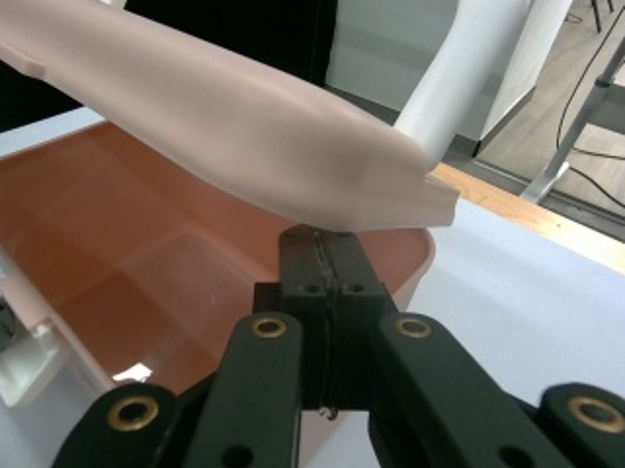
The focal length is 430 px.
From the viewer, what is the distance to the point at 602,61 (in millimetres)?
2657

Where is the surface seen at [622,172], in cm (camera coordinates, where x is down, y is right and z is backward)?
(-24.5, 122.8, -178.5)

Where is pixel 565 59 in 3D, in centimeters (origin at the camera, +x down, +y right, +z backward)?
(-106.8, 153.6, -270.5)

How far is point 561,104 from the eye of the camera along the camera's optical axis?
2210mm

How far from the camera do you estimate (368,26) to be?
1.731 m

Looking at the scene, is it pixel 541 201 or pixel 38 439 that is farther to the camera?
pixel 541 201

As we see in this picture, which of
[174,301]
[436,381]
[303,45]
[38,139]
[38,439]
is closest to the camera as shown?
[436,381]

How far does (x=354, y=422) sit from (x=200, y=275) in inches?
6.34

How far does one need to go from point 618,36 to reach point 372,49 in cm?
220.1

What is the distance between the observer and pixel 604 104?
4.763 feet

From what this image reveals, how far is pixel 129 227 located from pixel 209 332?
0.345 feet

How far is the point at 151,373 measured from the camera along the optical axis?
0.902 ft

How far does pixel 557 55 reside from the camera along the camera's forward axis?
8.971ft

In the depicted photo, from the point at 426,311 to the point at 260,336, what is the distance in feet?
0.965

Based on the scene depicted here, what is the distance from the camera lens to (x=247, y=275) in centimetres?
34.4

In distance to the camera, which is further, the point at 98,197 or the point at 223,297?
the point at 223,297

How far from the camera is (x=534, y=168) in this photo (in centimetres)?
174.1

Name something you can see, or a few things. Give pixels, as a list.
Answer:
- pale pink lid [256, 117]
